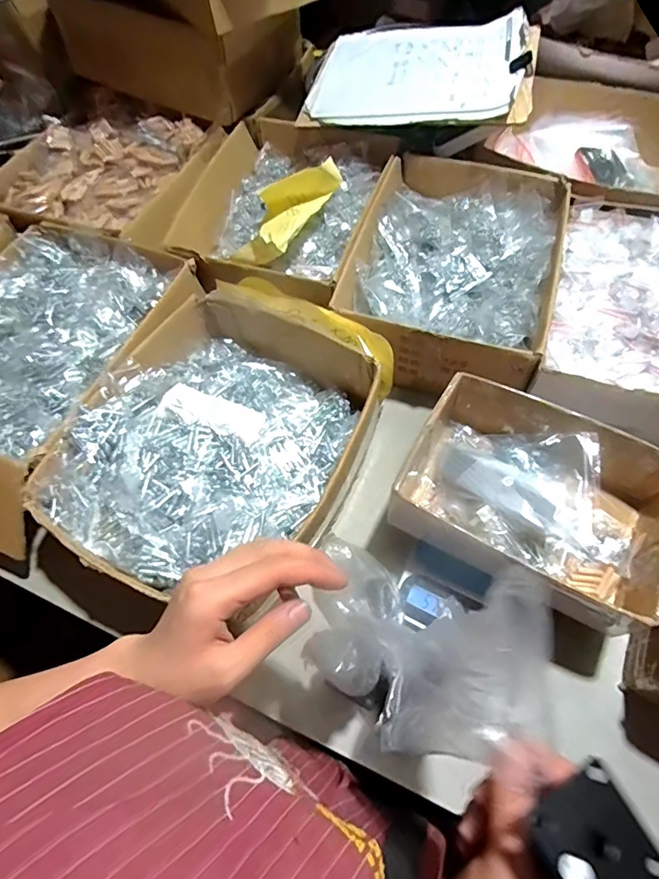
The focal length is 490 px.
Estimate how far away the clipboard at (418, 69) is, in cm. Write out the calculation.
Endpoints: (315, 77), (534, 64)
True span ≈ 32.5 cm
Apparent span = √((534 - 315)² + (77 - 64)²) = 219 px
Depth = focal length · true span / apparent span = 490 · 32.5 / 219 = 72.7 cm
